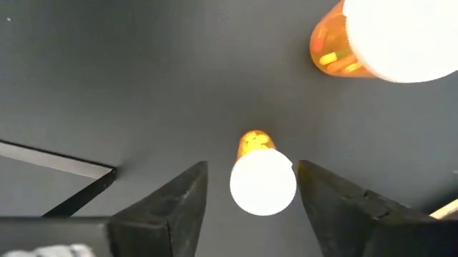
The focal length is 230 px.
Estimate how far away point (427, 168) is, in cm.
14.4
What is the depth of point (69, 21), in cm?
14.4
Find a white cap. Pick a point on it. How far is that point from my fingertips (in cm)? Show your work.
Where the fingertips would meet: pixel (252, 168), depth ~ 10.9 cm
White cap: pixel (262, 178), depth ~ 8.9 cm
Forward = object depth - fingertip depth = 8.9 - 10.9 = -2.0 cm
Right of the fingertips ~ 0.2 cm
Down from the fingertips ~ 0.0 cm
Straight-line distance = sqrt(forward**2 + right**2 + down**2) = sqrt((-2.0)**2 + 0.2**2 + 0.0**2) = 2.0 cm
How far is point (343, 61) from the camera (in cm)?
9.6
